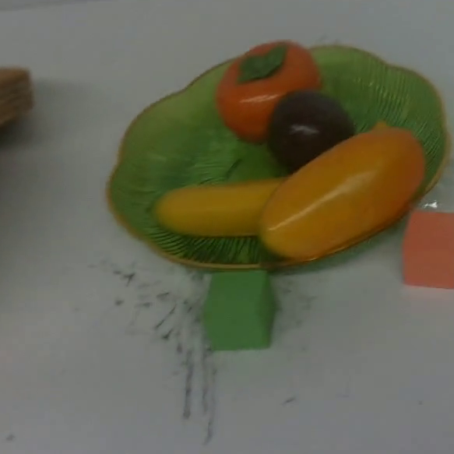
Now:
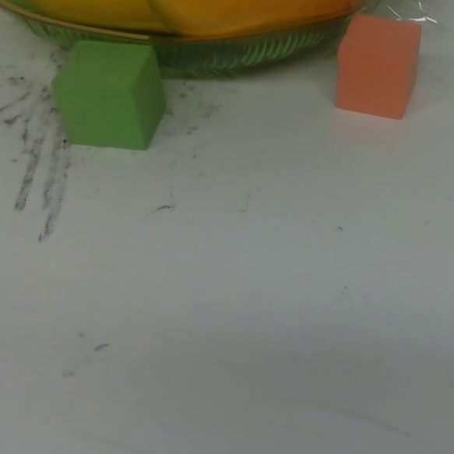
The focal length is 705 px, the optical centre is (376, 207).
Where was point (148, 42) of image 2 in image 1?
[261, 268]
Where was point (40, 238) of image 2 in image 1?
[209, 439]
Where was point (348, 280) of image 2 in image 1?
[434, 450]
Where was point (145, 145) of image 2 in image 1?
[267, 343]
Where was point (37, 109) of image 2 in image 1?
[184, 321]
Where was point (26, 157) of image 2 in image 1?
[184, 369]
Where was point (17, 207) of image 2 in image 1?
[184, 416]
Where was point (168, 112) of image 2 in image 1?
[279, 309]
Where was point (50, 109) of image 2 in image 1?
[193, 320]
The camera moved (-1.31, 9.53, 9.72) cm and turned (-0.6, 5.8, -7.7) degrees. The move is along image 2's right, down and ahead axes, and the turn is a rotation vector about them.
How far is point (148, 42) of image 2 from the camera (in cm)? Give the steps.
Match in image 1: (261, 268)
Lens distortion: small
Without the rotation = (261, 268) rotated by (0.6, -5.8, 7.7) degrees = (180, 241)
Parallax in y = 241 - 42 = 199 px
Pixels from centre = 241 - 207 = 34 px
Depth = (focal length * move down - pixels from centre * move ahead) / parallax = (705 * 9.53 - 34 * 9.72) / 199 = (6718.65 - 330.48) / 199 = 6388.17 / 199 = 32.1 cm
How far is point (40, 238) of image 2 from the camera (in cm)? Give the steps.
Match in image 1: (209, 439)
Lens distortion: small
Without the rotation = (209, 439) rotated by (0.6, -5.8, 7.7) degrees = (102, 408)
Parallax in y = 408 - 238 = 170 px
Pixels from centre = 408 - 207 = 201 px
Depth = (focal length * move down - pixels from centre * move ahead) / parallax = (705 * 9.53 - 201 * 9.72) / 170 = (6718.65 - 1953.72) / 170 = 4764.93 / 170 = 28.0 cm
